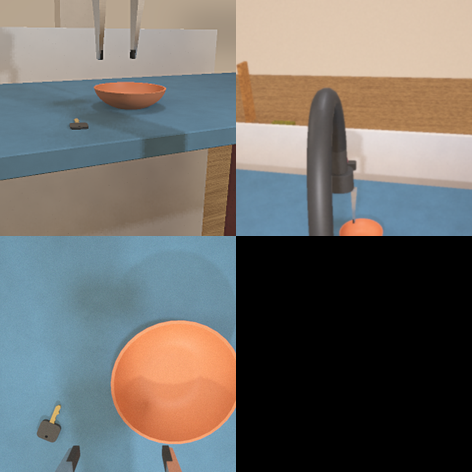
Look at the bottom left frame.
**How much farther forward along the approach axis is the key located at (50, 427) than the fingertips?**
87 mm.

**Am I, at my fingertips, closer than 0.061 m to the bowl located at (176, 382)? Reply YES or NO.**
NO.

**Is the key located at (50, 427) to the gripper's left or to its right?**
Left.

